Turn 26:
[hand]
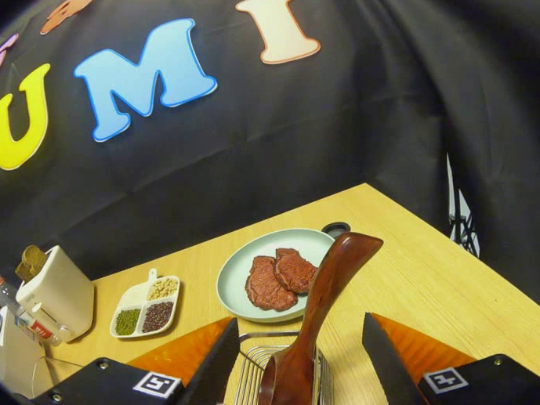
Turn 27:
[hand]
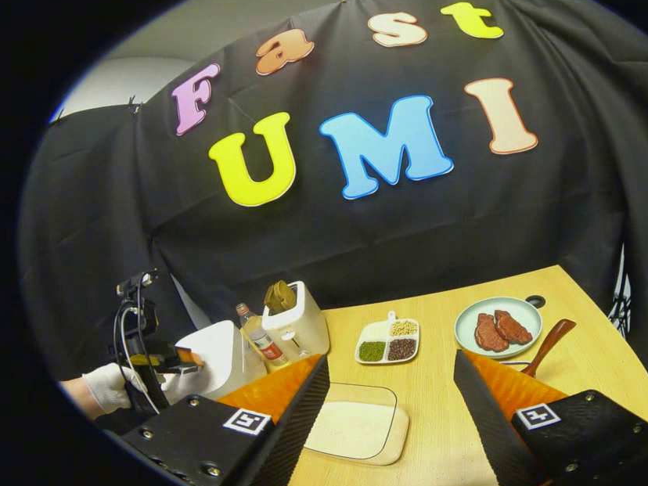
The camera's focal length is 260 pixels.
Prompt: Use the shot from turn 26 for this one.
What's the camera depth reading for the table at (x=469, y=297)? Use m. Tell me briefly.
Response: I'd say 0.216 metres.

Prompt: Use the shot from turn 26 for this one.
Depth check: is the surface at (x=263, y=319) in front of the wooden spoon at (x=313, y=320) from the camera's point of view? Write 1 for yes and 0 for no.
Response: 0

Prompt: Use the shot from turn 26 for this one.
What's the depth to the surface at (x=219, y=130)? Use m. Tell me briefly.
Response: Roughly 0.602 metres from the viewpoint.

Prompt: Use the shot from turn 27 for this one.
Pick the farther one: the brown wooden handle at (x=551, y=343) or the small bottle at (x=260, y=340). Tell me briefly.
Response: The small bottle, I'd say.

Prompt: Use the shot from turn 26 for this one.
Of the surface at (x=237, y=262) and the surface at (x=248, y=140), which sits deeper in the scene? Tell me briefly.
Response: The farther one is the surface at (x=248, y=140).

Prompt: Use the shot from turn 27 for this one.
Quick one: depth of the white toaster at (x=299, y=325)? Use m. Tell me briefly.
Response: Somewhere near 0.569 metres.

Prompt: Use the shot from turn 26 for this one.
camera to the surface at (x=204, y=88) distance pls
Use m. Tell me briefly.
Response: Its depth is about 0.562 metres.

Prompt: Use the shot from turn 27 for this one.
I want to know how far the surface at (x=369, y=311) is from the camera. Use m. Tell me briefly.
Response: Somewhere near 0.732 metres.

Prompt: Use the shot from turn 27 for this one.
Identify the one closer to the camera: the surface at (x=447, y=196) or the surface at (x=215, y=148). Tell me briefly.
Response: That's the surface at (x=447, y=196).

